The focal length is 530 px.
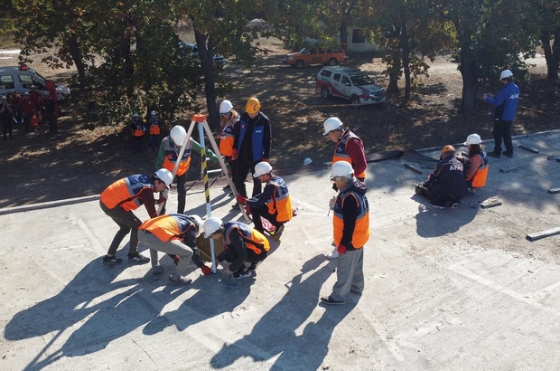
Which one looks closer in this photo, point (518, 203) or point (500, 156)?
point (518, 203)

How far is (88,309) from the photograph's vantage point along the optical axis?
6.37 meters

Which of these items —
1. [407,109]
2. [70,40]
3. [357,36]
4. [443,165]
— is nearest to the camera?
[443,165]

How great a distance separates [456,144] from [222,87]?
7142 mm

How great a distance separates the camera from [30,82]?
18516 mm

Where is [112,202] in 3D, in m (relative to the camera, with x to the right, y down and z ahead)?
(-2.15, 0.21, 6.81)

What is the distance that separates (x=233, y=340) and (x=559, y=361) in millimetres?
3404

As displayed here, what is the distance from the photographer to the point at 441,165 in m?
9.03

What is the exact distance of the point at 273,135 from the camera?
50.8 feet

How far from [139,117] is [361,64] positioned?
1777cm

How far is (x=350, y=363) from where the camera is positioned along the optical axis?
18.0ft

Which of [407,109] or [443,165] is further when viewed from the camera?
[407,109]

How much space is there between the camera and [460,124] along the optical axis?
16.2 metres

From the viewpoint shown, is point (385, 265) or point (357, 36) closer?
point (385, 265)

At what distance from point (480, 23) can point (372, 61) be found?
579 inches

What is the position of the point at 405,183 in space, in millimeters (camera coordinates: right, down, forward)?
(2448, -44, 10375)

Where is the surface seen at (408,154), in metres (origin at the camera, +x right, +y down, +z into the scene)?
(2.94, -0.71, 12.11)

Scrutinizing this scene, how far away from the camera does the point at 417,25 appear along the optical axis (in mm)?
17094

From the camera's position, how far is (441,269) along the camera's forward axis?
7.26m

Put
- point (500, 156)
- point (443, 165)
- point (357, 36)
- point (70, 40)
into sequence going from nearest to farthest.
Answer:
point (443, 165), point (500, 156), point (70, 40), point (357, 36)

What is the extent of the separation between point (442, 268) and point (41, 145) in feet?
41.1

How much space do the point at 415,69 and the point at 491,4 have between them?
12.8ft

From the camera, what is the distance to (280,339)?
5836mm
